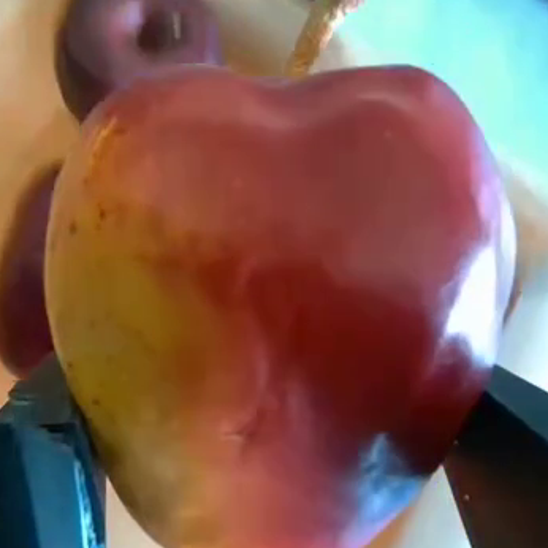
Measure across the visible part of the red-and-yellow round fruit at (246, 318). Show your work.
Actual span ≈ 6.7 cm
Opposite edges: (51, 318), (499, 318)
Span in the image = 499 - 51 = 448 px
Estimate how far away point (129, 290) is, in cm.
6.9
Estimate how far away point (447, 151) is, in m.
0.07
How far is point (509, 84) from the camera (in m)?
0.30
